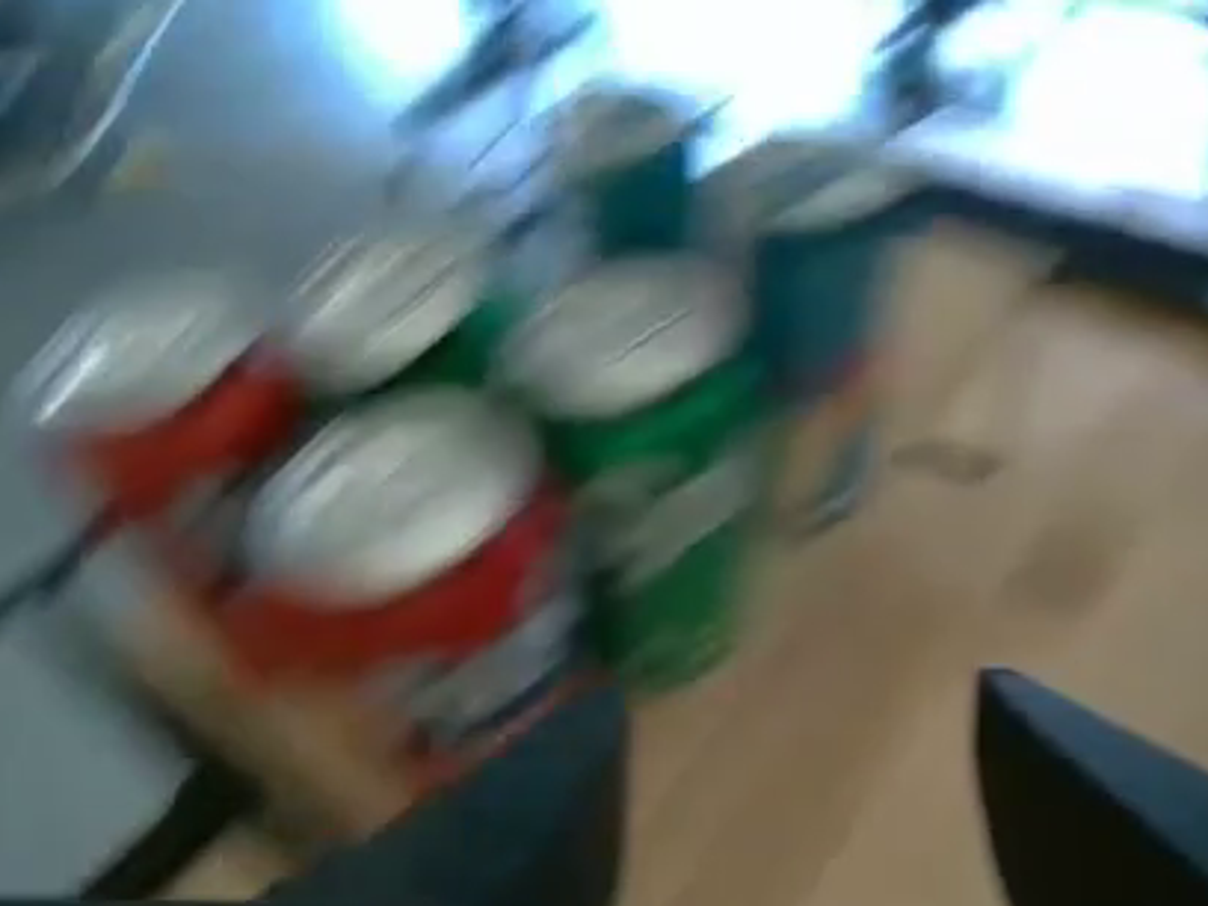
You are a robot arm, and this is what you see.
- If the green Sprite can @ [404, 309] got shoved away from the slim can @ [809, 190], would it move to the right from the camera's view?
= no
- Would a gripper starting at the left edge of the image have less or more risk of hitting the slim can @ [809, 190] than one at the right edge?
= less
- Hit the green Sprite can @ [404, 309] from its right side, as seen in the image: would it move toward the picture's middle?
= no
